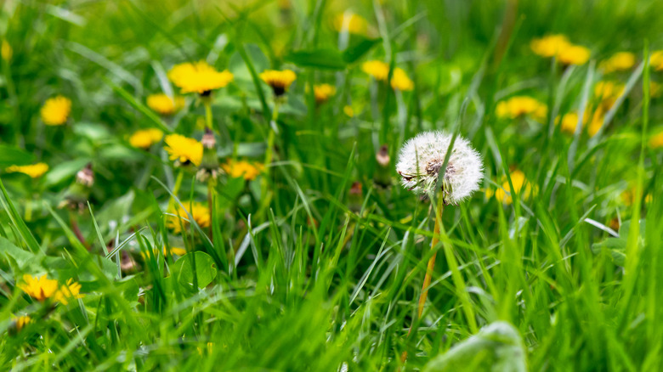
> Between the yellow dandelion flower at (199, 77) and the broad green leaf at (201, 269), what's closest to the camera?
the broad green leaf
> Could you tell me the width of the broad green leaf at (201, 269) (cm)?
2.2cm
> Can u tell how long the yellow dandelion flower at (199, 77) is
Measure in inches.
1.6in
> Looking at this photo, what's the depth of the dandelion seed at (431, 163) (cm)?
42.9cm
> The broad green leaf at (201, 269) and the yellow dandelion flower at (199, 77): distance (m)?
0.139m
